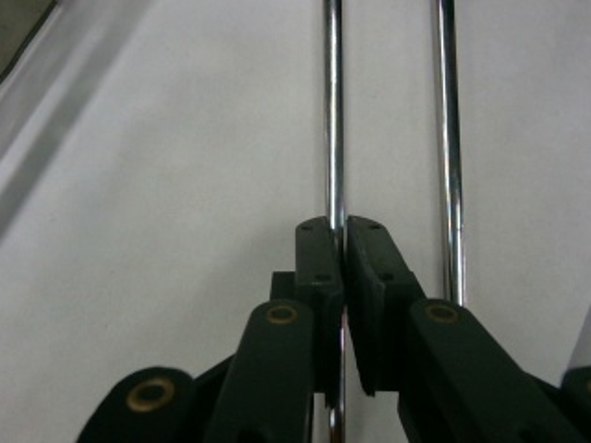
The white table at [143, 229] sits 0.113 m from the camera.
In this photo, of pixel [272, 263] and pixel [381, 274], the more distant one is pixel [272, 263].
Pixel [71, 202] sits 0.114 m from the camera.
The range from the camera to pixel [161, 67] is 0.122 m.
